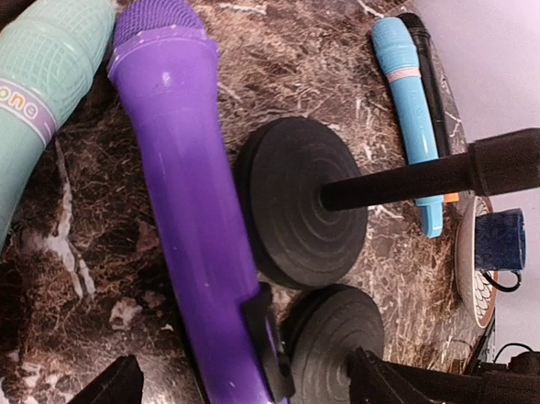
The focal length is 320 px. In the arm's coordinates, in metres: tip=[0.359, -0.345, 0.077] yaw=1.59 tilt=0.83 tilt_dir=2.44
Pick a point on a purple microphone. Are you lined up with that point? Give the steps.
Purple microphone: at (183, 196)
Where the gripper would land, going straight down: (222, 362)
Offset right in the image ≈ -0.014 m
Offset up in the image ≈ 0.059 m
Image right, in the arm's axes = (cos(yaw), sin(yaw)) = (cos(1.59), sin(1.59)) = (-0.019, 1.000)
Image up, in the arm's axes = (-sin(yaw), cos(yaw)) = (-1.000, -0.019)
Move = offset right * image right + offset up * image up = -0.014 * (-0.019, 1.000) + 0.059 * (-1.000, -0.019) = (-0.059, -0.015) m
Target = tip + move = (0.359, -0.345) + (-0.059, -0.015) = (0.300, -0.360) m
Length of the move = sqrt((-0.059)^2 + (-0.015)^2) = 0.061 m
Lined up (within 0.02 m)? 0.061 >= 0.02, so no
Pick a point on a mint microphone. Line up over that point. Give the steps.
Mint microphone: at (8, 150)
Where the gripper would land, going straight down: (222, 362)
Offset right in the image ≈ -0.075 m
Offset up in the image ≈ 0.068 m
Image right, in the arm's axes = (cos(yaw), sin(yaw)) = (cos(1.59), sin(1.59)) = (-0.019, 1.000)
Image up, in the arm's axes = (-sin(yaw), cos(yaw)) = (-1.000, -0.019)
Move = offset right * image right + offset up * image up = -0.075 * (-0.019, 1.000) + 0.068 * (-1.000, -0.019) = (-0.067, -0.076) m
Target = tip + move = (0.359, -0.345) + (-0.067, -0.076) = (0.292, -0.421) m
Length of the move = sqrt((-0.067)^2 + (-0.076)^2) = 0.101 m
Lined up already (within 0.02 m)? 0.101 >= 0.02, so no
